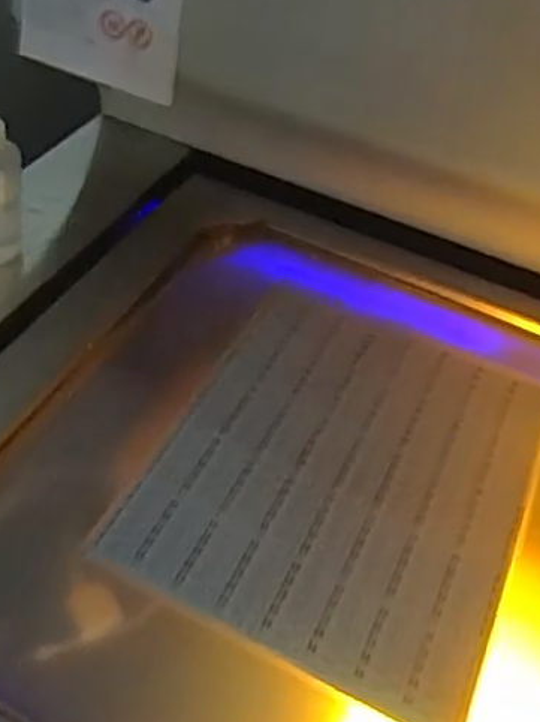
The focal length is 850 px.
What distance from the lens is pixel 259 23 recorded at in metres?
0.824

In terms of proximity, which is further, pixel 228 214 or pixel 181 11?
pixel 228 214

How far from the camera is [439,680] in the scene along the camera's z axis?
29.23 inches

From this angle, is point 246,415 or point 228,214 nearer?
point 246,415

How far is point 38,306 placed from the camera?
94.4 centimetres

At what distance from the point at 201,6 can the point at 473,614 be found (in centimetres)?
64.0

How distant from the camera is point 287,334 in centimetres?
101.8

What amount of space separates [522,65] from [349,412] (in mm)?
390

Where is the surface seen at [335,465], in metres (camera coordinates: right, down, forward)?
(0.065, 0.107, 0.893)

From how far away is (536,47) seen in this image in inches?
29.68

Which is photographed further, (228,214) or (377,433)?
(228,214)

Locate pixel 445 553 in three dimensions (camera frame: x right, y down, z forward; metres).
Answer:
(0.164, 0.183, 0.841)

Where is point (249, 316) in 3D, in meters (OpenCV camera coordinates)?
(-0.028, -0.054, 1.026)

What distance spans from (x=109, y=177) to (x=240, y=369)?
1.417ft

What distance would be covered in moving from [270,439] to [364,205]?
433 mm

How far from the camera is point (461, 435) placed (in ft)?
3.154

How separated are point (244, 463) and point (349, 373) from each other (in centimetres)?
19.4

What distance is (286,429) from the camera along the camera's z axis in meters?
0.917

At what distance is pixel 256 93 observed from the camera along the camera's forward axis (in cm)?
86.9

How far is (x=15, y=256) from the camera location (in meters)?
0.960

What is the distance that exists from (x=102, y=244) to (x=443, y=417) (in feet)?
1.475
